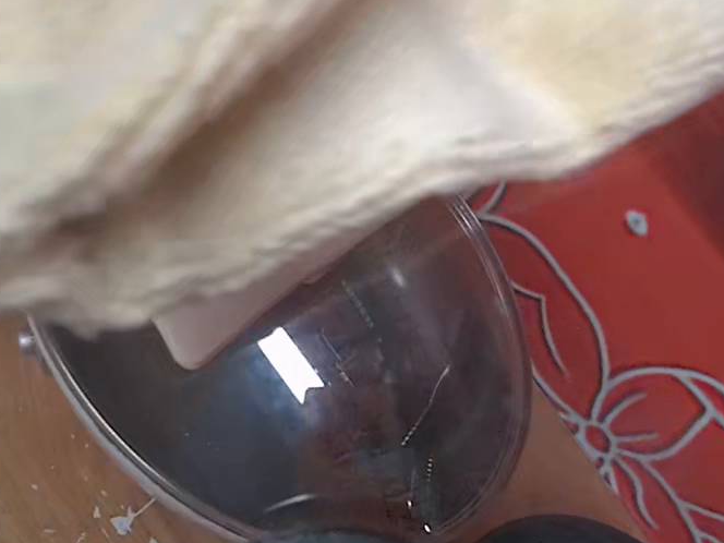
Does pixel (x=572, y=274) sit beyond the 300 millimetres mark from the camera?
yes
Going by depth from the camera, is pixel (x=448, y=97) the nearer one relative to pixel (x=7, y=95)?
no
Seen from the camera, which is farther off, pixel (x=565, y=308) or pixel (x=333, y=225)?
pixel (x=565, y=308)
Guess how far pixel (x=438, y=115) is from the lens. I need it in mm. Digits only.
99
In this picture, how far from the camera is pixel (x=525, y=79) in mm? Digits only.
105
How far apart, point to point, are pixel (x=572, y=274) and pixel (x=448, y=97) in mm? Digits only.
557
